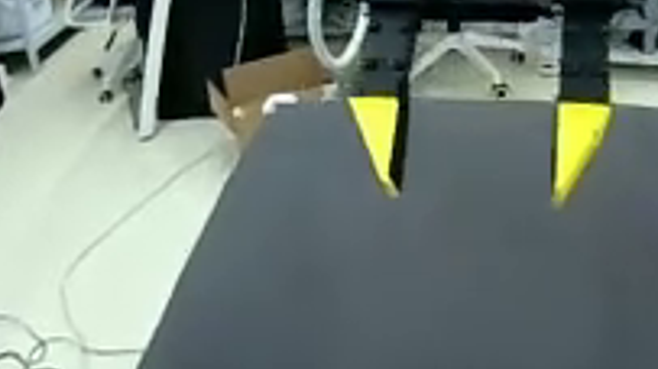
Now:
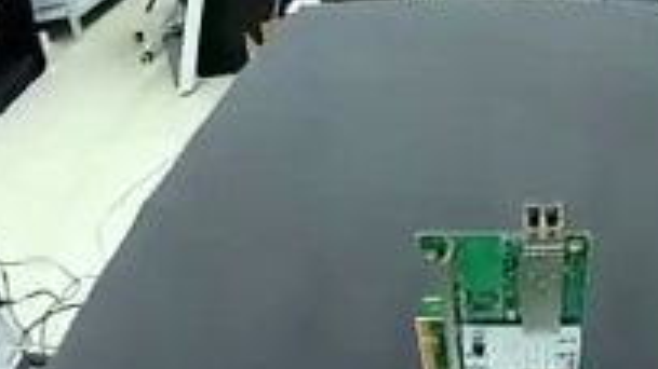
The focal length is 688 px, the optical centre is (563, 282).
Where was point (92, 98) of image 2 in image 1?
[51, 138]
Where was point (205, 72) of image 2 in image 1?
[165, 115]
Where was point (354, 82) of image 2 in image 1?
[343, 212]
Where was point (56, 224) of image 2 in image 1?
[20, 279]
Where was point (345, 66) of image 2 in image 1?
[331, 190]
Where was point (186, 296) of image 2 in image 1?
out of view
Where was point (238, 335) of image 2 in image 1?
out of view
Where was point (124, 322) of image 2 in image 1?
out of view
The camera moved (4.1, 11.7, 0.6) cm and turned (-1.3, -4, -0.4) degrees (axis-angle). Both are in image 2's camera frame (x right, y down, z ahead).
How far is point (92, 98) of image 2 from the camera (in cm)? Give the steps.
Match in image 1: (51, 138)
Lens distortion: too large to triangulate
Estimated depth ≈ 223.0 cm
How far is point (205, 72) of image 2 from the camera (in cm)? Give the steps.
Match in image 1: (165, 115)
Lens distortion: too large to triangulate
Estimated depth ≈ 231.3 cm
